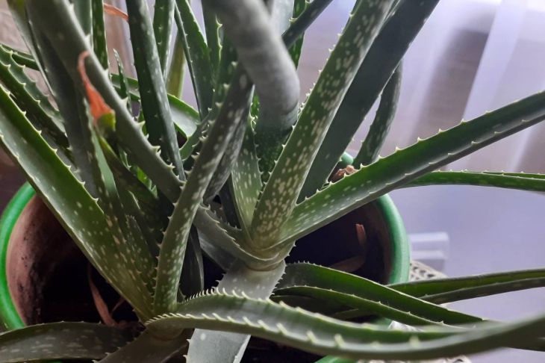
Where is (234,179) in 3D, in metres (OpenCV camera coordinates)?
(-0.03, 0.00, 0.35)

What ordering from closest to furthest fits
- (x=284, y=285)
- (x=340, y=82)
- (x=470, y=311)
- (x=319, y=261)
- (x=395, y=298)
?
(x=340, y=82), (x=395, y=298), (x=284, y=285), (x=319, y=261), (x=470, y=311)

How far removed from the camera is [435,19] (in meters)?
0.60

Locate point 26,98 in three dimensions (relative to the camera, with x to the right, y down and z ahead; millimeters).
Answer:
(-161, -54, 322)

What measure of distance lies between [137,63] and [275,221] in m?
0.13

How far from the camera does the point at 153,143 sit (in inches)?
12.0

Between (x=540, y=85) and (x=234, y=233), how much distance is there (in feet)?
1.58

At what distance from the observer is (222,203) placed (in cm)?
38

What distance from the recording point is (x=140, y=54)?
0.28 metres

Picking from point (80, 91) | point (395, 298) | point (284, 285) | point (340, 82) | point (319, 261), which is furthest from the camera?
point (319, 261)

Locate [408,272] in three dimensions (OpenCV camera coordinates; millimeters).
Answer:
(104, 70, 379)

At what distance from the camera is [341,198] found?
33cm

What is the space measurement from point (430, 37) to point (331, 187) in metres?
0.37

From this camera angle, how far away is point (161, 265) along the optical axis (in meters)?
0.28

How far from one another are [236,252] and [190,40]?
16 centimetres

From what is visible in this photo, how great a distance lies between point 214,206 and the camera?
41cm

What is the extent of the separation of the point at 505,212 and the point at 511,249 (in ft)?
0.21

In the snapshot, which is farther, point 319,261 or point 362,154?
point 319,261

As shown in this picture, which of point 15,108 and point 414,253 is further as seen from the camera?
point 414,253

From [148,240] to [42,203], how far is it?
165 mm

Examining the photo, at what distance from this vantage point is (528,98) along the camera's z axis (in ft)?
0.85

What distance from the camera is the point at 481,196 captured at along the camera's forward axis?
0.79 meters

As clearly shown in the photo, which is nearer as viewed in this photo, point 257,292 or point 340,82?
point 340,82
